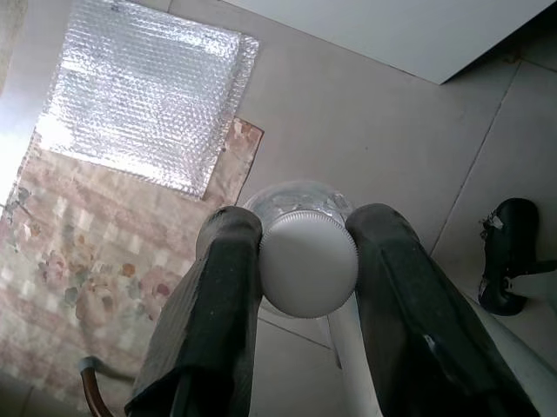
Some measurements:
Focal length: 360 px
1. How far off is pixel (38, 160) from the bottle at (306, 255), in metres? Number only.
0.732
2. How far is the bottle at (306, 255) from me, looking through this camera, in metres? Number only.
0.087
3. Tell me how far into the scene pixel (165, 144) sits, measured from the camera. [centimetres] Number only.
61.8
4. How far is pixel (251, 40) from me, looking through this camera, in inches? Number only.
23.3
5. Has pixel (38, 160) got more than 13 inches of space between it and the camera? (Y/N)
Y
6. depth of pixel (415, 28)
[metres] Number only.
0.446
